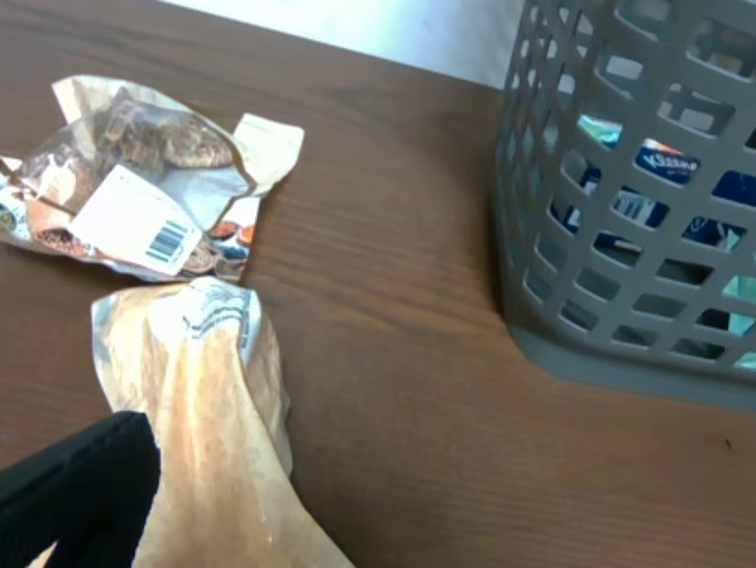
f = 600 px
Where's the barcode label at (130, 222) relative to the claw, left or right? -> left
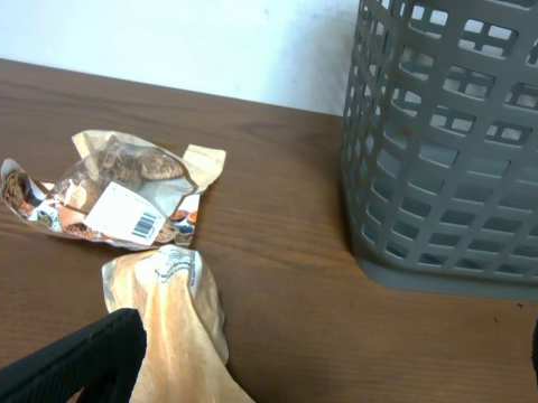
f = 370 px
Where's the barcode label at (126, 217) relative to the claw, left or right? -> left
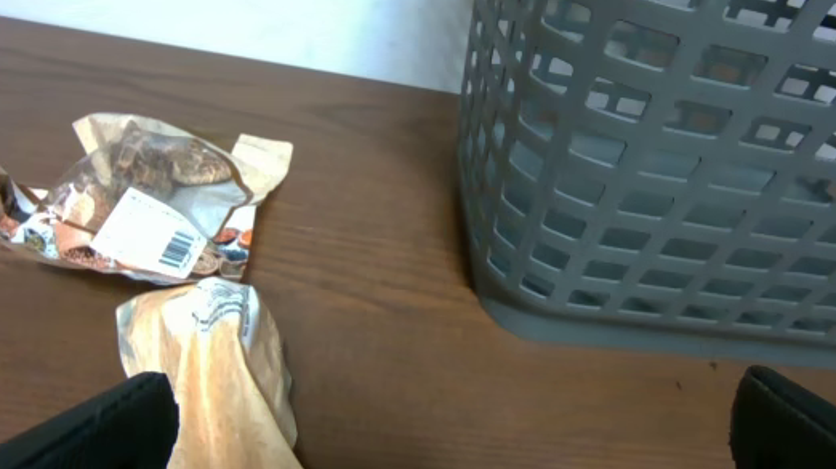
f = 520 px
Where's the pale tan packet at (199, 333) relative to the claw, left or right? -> left
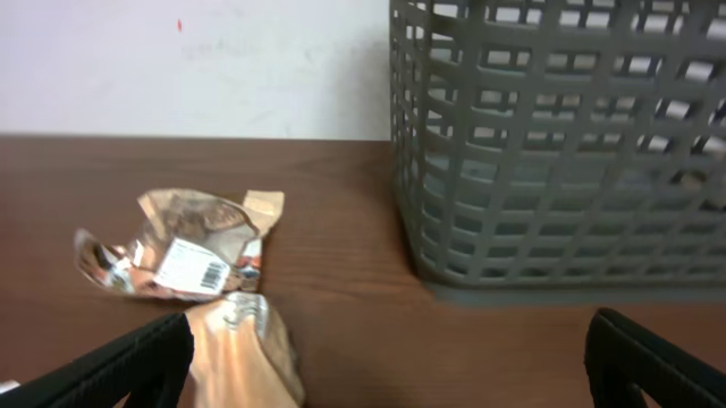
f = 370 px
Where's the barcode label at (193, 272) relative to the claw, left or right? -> left
